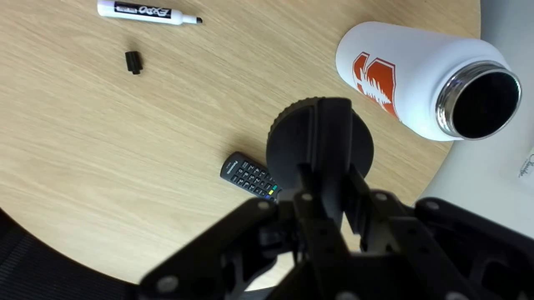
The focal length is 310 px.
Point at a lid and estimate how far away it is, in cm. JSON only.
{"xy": [288, 146], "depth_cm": 18.1}
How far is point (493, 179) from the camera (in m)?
0.45
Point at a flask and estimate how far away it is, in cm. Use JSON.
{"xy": [417, 74], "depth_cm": 25.3}
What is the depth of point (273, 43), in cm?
41.2
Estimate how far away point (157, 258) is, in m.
0.55
